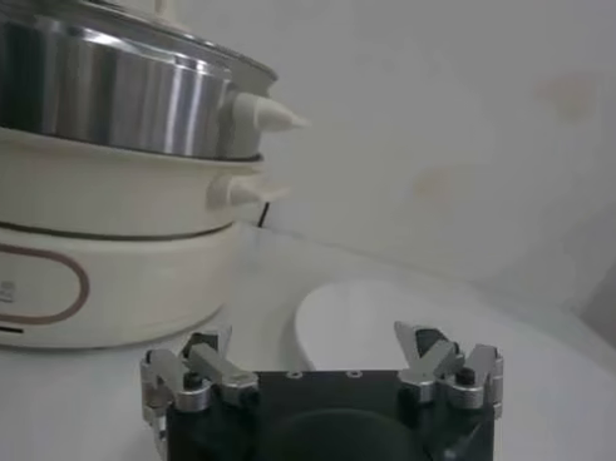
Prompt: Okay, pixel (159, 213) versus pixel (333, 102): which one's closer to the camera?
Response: pixel (159, 213)

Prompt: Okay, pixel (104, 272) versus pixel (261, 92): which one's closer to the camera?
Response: pixel (104, 272)

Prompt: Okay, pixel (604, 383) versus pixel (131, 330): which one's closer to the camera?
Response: pixel (131, 330)

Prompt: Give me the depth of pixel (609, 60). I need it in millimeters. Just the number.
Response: 606

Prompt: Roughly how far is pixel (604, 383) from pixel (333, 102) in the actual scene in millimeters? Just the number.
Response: 508

